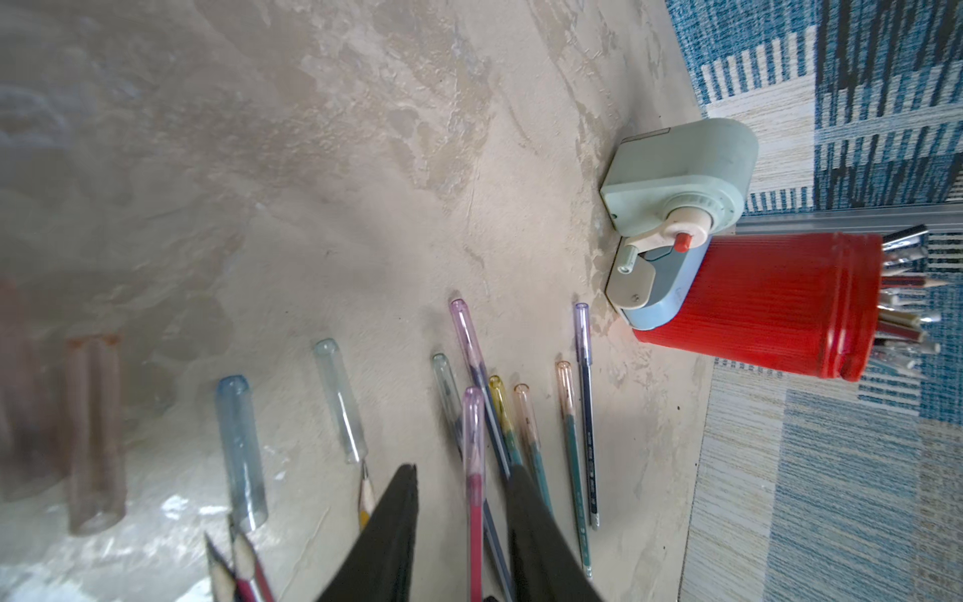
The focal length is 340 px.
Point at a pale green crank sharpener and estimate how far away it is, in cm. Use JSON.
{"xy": [680, 172], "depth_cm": 22.1}
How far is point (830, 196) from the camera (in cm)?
57.6
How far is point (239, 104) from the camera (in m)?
0.10
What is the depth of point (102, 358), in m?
0.09
